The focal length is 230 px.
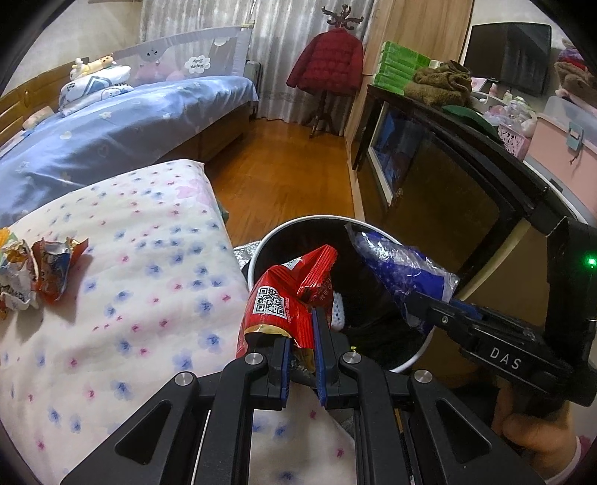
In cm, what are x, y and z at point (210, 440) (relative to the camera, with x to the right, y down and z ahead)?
(-2.3, 4.5, 4.0)

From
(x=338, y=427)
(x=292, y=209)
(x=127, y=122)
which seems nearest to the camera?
(x=338, y=427)

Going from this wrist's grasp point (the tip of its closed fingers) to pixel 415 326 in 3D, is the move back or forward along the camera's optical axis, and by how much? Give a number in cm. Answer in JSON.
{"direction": "forward", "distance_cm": 3.3}

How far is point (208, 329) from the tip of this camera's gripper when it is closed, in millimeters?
66

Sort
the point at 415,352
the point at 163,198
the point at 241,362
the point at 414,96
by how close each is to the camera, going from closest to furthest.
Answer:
the point at 241,362, the point at 415,352, the point at 163,198, the point at 414,96

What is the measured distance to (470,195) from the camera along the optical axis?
0.954ft

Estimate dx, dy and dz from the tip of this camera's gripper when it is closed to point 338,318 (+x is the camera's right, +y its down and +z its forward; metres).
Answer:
(0.052, 0.054, 0.188)

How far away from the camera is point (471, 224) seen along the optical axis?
0.288m

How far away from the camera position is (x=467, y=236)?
0.293m

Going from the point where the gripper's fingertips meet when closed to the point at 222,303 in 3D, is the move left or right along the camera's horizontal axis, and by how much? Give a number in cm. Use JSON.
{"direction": "left", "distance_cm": 5.7}

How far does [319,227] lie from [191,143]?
0.927 metres

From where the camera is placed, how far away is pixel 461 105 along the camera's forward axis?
555mm

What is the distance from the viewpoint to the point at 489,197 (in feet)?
0.806

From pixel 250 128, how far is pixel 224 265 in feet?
6.812

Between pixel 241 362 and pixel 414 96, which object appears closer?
pixel 241 362

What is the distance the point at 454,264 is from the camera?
12.63 inches

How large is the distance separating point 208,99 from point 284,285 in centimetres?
114.6

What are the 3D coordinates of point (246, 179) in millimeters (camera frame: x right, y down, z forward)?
(-307, -426, 1205)

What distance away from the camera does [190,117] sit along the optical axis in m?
0.756

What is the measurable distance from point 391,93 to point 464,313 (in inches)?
37.19

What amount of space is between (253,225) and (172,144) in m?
0.489

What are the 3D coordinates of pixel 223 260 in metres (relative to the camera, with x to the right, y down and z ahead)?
(-0.066, 0.004, 0.186)

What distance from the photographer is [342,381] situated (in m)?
0.069

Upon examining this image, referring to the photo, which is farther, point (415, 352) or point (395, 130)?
point (395, 130)

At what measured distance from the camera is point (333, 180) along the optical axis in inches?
54.37

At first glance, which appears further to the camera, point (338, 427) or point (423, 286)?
point (423, 286)

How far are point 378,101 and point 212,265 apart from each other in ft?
3.817
